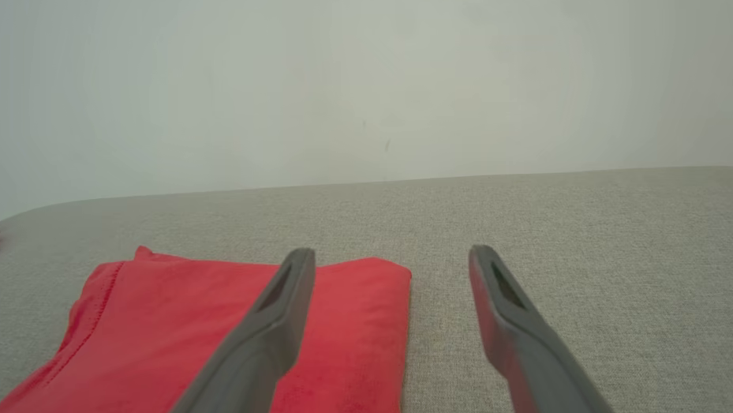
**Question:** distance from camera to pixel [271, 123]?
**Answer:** 66.0cm

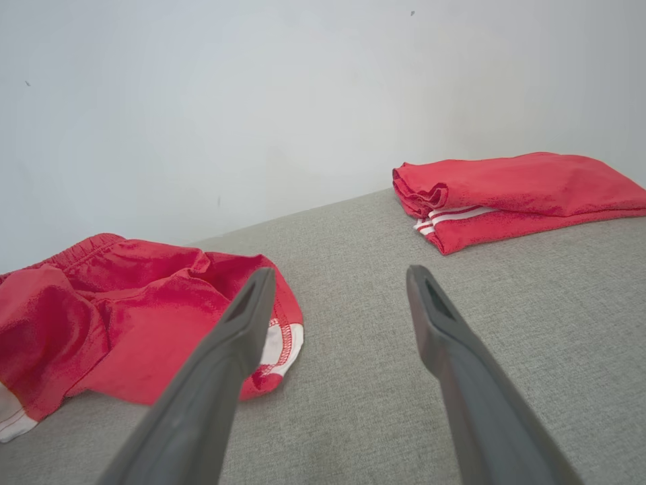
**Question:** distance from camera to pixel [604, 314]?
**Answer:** 18.1cm

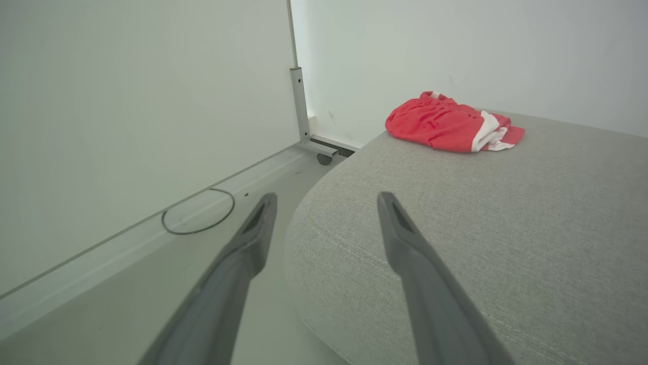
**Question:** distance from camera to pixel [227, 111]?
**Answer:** 77.5cm

